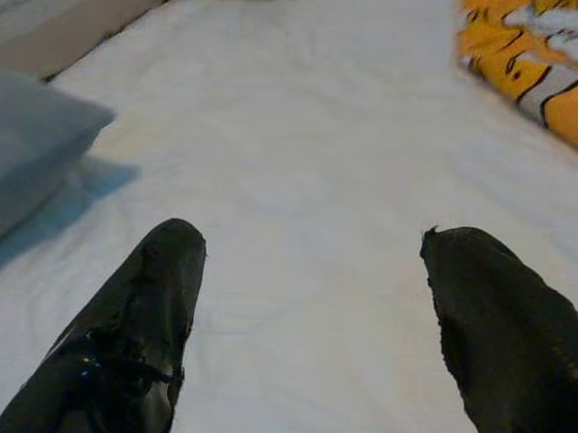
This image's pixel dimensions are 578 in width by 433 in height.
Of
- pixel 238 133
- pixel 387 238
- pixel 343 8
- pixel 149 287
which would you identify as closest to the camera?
pixel 149 287

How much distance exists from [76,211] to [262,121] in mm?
232

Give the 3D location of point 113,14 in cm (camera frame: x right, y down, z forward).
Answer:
(-34.1, -39.1, 79.4)

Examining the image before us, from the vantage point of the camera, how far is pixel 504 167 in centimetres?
40.4

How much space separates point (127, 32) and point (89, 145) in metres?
0.500

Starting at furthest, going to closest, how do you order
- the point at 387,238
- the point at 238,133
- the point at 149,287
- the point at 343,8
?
the point at 343,8 → the point at 238,133 → the point at 387,238 → the point at 149,287

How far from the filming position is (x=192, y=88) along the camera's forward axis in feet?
1.920

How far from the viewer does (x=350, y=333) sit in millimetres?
280

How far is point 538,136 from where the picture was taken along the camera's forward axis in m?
0.438

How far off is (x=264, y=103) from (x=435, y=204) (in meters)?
0.269

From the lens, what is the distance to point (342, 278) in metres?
0.316

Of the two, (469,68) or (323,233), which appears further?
(469,68)

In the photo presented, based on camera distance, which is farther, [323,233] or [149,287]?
[323,233]

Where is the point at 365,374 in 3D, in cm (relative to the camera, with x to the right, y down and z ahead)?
(4.7, 9.7, 25.9)

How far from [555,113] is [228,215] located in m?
0.350

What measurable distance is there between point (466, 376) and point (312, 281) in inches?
9.17

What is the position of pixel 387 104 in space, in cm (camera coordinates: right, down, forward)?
(12.3, -13.9, 51.7)

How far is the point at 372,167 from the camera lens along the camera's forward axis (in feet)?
1.377

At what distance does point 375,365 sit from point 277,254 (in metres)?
0.116

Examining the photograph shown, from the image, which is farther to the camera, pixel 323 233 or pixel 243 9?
pixel 243 9

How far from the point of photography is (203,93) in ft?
1.877

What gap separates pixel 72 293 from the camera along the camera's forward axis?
31.6cm

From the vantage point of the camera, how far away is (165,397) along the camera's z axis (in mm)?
72
